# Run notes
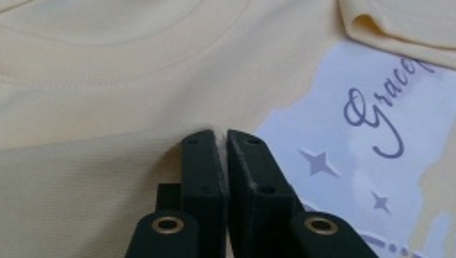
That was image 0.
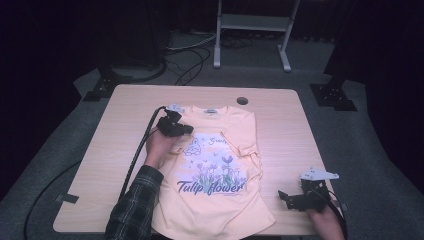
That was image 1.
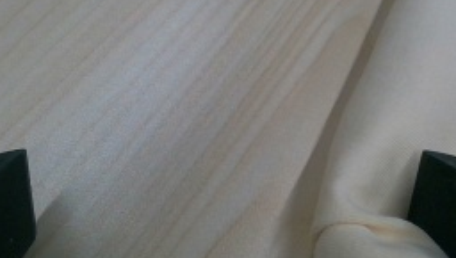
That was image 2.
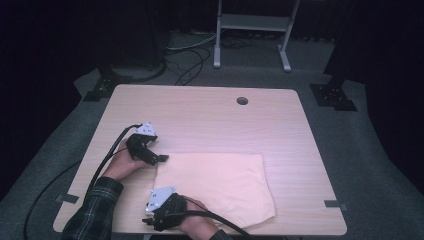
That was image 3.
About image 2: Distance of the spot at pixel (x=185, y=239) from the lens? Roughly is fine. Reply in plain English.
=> Looks like 4 inches.
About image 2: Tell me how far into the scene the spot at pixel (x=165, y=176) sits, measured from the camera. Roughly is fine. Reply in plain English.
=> Depth: 4 inches.
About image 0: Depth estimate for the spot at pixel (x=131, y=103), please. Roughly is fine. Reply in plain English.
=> I'd estimate 5 inches.
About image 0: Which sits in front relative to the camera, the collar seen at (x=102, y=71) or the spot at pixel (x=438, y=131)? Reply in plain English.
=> The collar seen at (x=102, y=71) sits closer.
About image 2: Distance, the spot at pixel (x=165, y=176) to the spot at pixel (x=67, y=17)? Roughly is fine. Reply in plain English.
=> It's about 3 inches.
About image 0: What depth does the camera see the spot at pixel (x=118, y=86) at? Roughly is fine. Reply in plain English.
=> 6 inches, roughly.
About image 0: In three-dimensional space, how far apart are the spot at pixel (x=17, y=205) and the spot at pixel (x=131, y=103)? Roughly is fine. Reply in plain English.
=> My estimate is 2 inches.
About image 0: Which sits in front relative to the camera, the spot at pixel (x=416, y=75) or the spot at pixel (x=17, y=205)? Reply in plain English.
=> Going with the spot at pixel (x=17, y=205).
